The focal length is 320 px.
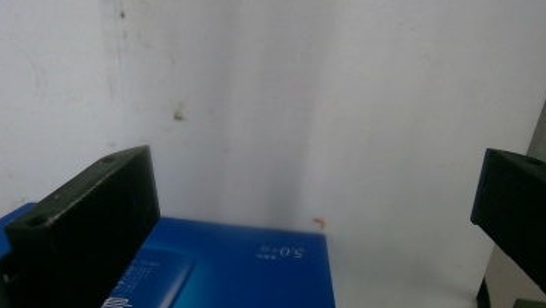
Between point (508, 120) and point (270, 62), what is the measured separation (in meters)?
0.173

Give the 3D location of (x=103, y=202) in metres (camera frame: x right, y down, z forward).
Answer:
(-0.037, 0.011, 0.072)

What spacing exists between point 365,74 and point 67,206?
196mm

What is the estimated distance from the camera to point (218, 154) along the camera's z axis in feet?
0.800

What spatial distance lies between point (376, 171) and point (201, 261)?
141mm

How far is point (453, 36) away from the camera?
206mm

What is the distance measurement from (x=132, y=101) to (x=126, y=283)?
12.3 cm

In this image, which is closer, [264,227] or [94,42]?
[94,42]

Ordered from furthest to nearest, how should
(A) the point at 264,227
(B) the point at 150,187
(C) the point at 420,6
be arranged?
(A) the point at 264,227 > (C) the point at 420,6 > (B) the point at 150,187

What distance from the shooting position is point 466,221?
252 millimetres

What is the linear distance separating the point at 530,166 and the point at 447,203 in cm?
19.0

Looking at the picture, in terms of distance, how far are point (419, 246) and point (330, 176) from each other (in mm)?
98

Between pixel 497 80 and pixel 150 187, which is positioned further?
pixel 497 80

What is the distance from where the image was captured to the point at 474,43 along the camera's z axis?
0.676 ft

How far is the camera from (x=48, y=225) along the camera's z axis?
58 millimetres

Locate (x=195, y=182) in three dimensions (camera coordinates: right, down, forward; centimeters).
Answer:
(-6.0, 2.2, 25.3)

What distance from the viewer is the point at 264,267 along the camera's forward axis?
218mm

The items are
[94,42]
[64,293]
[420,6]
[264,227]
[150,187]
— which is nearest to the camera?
[64,293]

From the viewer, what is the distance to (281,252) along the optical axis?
9.22 inches

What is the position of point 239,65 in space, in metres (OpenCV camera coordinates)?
(-0.023, -0.061, 0.221)

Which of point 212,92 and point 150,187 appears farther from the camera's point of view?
point 212,92

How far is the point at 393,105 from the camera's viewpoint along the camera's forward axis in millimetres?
223

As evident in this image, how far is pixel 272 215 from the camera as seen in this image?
0.850 feet
